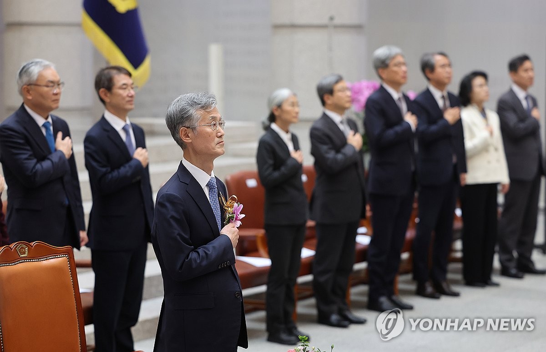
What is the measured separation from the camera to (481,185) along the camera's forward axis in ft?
42.8

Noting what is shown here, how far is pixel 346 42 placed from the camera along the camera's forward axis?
1591 centimetres

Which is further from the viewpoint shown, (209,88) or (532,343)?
(209,88)

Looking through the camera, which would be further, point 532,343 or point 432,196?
point 432,196

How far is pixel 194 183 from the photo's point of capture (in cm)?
564

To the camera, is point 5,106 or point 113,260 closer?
point 113,260

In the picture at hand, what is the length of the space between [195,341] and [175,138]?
749mm

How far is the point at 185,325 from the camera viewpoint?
18.5 feet

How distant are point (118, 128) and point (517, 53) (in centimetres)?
1136

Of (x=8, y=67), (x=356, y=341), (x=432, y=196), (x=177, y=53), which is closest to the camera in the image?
(x=356, y=341)

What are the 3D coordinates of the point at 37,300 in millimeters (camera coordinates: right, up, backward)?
(-967, -513, -6387)

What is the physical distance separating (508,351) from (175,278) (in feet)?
15.1

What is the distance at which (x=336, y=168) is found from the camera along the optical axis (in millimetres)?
10312

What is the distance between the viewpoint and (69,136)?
28.9ft

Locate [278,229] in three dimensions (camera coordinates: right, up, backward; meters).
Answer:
(0.03, -0.34, -9.94)

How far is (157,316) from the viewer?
1025 centimetres

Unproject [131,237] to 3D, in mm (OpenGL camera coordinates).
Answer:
(-786, -342, -8625)

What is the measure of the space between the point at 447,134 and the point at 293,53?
4.15 m

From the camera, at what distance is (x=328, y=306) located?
10937mm

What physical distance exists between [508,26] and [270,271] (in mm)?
10053

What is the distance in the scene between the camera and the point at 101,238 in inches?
338

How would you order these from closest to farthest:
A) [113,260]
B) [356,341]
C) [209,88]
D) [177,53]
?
[113,260], [356,341], [209,88], [177,53]

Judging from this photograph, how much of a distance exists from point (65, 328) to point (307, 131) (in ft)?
31.8
